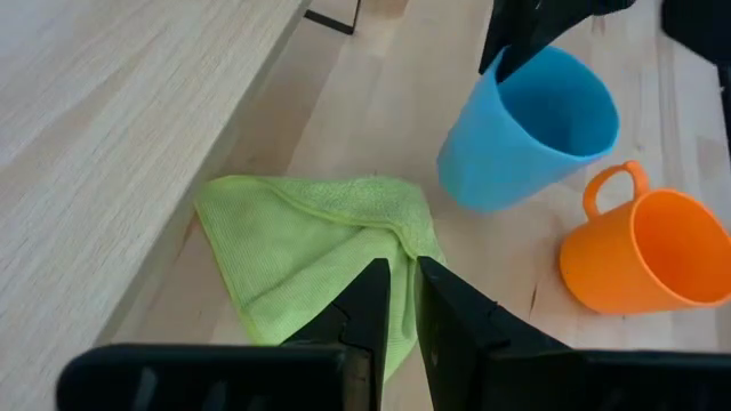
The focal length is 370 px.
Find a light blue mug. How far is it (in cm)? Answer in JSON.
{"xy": [537, 127], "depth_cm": 27.0}
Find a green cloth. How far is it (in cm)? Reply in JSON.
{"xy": [298, 232], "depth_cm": 28.8}
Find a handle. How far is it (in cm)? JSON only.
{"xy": [631, 166], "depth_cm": 29.1}
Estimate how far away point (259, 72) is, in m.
0.178
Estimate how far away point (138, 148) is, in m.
0.149
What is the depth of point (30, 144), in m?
0.142
